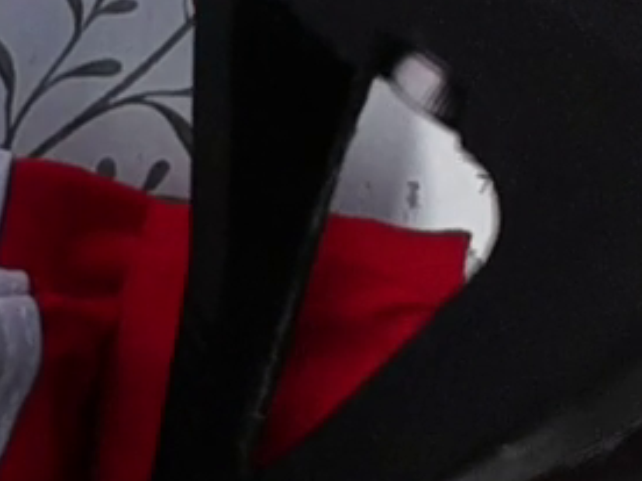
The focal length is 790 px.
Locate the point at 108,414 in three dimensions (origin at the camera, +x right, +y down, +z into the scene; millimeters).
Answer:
(-27, 22, 96)

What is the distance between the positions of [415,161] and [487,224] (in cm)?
2.2

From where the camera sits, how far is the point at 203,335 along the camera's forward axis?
0.080 meters

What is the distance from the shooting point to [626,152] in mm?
40

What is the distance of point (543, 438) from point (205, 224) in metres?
0.041

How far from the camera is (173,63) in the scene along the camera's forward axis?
129mm

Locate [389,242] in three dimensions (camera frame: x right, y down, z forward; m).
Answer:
(0.010, 0.000, 0.112)

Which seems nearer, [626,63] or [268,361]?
[626,63]

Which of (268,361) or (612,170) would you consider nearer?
(612,170)

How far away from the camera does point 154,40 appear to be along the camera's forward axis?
0.418ft

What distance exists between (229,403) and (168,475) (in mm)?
14

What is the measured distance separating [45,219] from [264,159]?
38mm

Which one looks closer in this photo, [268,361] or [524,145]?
[524,145]

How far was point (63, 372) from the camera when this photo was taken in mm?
93

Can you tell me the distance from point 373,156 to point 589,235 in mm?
108

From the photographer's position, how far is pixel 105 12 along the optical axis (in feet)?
0.403

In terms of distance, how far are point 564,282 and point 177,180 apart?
0.090 m

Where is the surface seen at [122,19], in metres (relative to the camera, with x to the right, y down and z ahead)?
(-0.033, -0.037, 0.125)

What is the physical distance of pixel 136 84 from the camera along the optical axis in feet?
0.407

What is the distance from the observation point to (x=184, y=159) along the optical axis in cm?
12.7

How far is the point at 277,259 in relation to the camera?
78 mm
